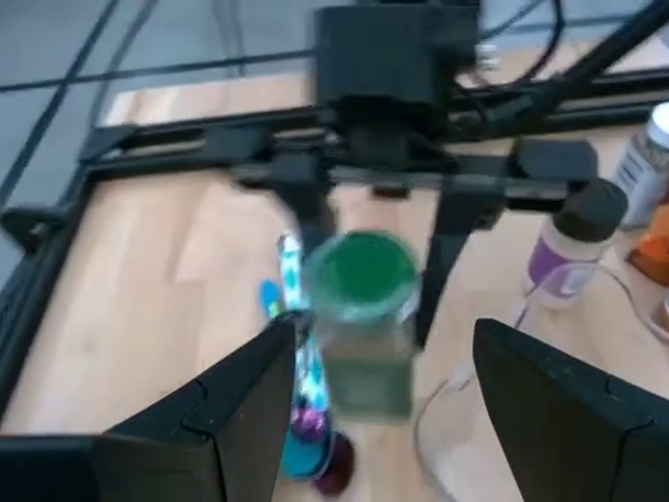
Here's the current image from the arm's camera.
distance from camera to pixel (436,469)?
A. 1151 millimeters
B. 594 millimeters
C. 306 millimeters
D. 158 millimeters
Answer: C
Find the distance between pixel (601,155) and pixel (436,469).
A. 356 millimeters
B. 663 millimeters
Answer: A
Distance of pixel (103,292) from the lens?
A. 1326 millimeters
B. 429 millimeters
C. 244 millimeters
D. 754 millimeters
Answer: B
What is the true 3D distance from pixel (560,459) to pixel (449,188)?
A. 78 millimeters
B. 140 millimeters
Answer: B
